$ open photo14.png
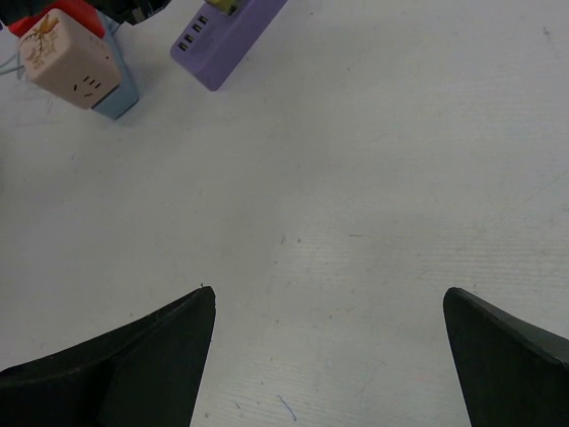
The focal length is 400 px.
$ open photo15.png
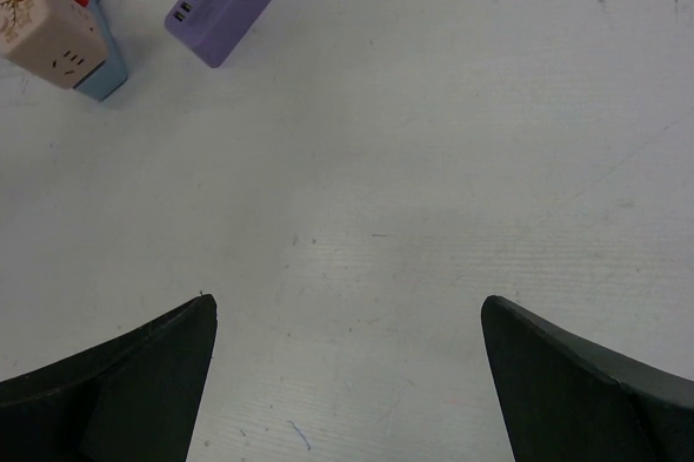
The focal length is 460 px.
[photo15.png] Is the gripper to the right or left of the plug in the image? Right
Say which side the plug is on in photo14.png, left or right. Left
